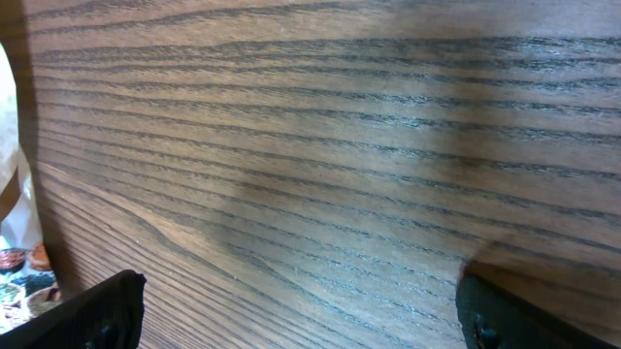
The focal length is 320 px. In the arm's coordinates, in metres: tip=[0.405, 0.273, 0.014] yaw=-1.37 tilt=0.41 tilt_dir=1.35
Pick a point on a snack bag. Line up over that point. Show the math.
Snack bag: at (29, 289)
Where the gripper would land: (328, 256)
Error right in the picture ~ -0.187 m
Error up in the picture ~ -0.059 m
Picture right, in the arm's axes = (cos(yaw), sin(yaw)) = (cos(-1.37), sin(-1.37)) = (0.199, -0.980)
Picture up, in the arm's axes = (-sin(yaw), cos(yaw)) = (0.980, 0.199)
Move = error right * picture right + error up * picture up = -0.187 * (0.199, -0.980) + (-0.059) * (0.980, 0.199) = (-0.095, 0.172) m
Target = tip + move = (0.405, 0.273) + (-0.095, 0.172) = (0.310, 0.445) m
Length of the move = sqrt((-0.095)**2 + 0.172**2) = 0.196 m
Lined up before the move (within 0.02 m)? 0.196 >= 0.02, so no
